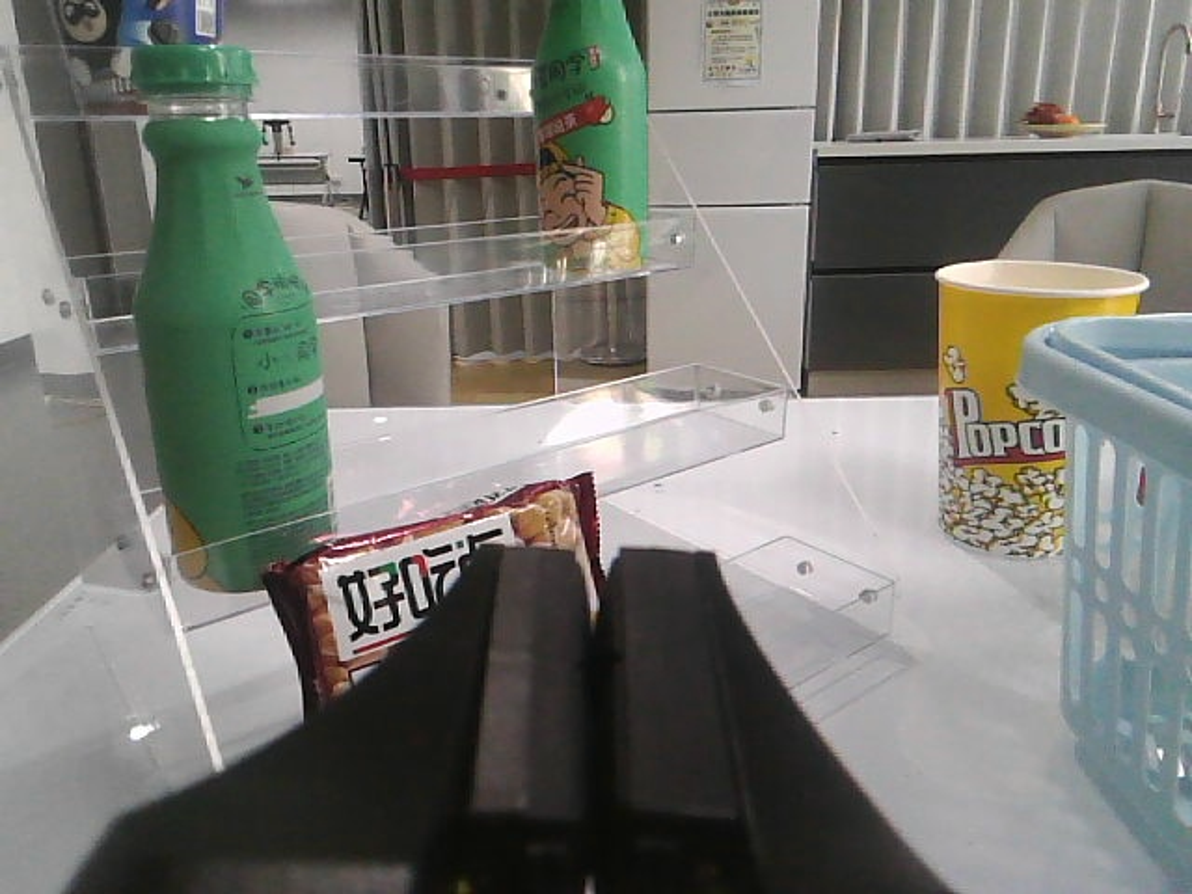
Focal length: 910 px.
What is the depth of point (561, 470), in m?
0.428
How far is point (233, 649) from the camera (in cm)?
51.7
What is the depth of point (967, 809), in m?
0.381
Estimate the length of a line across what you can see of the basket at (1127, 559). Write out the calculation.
Actual size ≈ 20.1 cm
Opposite edges: (1105, 317), (1105, 792)
Apparent size = 792 - 317 = 475 px
